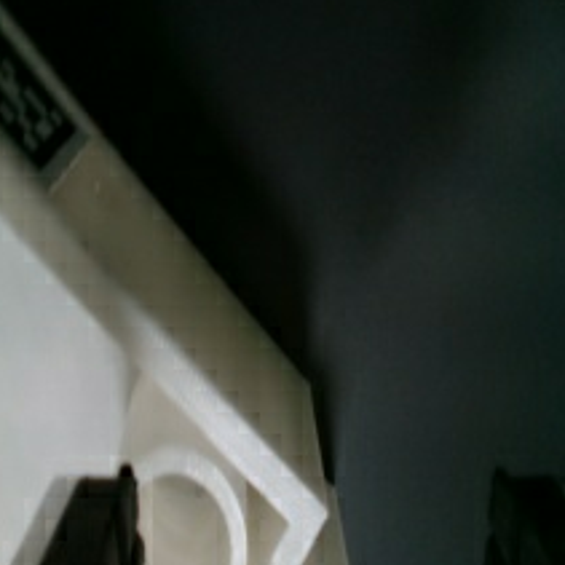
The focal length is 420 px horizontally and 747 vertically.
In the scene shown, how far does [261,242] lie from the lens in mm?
114

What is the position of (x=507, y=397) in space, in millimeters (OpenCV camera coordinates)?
(70, 20, 132)

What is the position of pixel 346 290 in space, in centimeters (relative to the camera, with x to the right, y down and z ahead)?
(1.8, 0.1, 11.8)

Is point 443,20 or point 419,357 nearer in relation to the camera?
point 443,20

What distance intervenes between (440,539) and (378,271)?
2.44 inches

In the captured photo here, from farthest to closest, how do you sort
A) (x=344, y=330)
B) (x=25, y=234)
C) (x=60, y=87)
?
(x=344, y=330) > (x=60, y=87) > (x=25, y=234)

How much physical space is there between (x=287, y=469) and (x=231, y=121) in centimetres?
5.0

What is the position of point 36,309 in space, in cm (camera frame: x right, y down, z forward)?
(-6.4, 0.4, 11.1)

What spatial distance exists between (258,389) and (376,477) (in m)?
0.052

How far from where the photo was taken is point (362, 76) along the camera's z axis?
0.348 feet

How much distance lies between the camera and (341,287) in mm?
118

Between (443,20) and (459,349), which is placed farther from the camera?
(459,349)

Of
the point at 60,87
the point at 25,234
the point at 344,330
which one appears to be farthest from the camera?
the point at 344,330

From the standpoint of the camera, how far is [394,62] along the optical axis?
0.106 meters

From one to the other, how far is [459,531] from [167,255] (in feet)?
0.358

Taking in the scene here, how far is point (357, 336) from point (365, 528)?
0.134ft

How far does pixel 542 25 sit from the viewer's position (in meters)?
0.107

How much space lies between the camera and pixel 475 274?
121 mm

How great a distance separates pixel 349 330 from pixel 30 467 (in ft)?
0.307

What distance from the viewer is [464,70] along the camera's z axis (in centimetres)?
10.8

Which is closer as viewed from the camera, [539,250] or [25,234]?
[25,234]

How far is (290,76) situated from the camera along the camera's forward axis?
105 millimetres

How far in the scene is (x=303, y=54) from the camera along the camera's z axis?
4.08 inches
